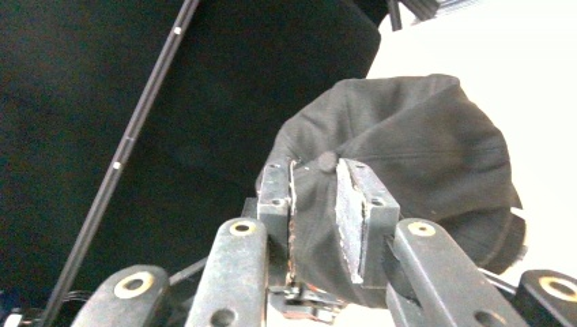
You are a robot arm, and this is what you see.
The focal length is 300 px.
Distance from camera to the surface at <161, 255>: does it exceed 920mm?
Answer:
yes
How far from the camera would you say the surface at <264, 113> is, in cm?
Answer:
123.3cm
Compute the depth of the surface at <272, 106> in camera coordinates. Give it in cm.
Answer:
123.9cm
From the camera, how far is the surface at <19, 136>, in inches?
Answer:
37.0in
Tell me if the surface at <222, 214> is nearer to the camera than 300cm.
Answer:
yes
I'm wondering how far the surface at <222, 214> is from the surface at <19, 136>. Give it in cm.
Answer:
73.1cm
